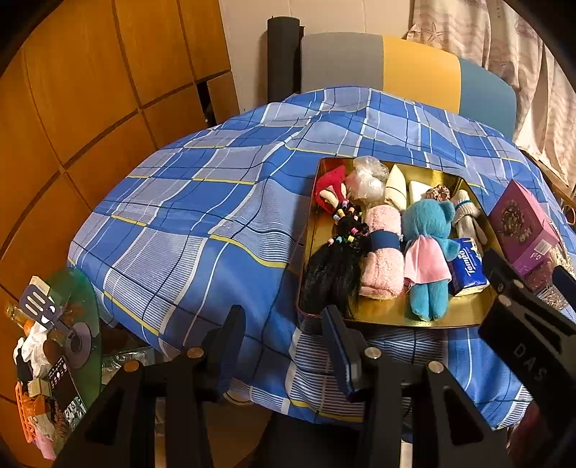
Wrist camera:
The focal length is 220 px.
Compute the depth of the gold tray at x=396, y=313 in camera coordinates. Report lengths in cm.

22 cm

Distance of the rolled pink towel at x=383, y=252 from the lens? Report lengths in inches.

9 in

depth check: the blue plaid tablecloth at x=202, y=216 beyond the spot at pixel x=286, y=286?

yes

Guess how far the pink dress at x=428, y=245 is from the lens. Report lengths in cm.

22 cm

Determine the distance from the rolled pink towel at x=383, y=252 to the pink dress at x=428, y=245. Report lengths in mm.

61 mm

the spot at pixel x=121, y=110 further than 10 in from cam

yes

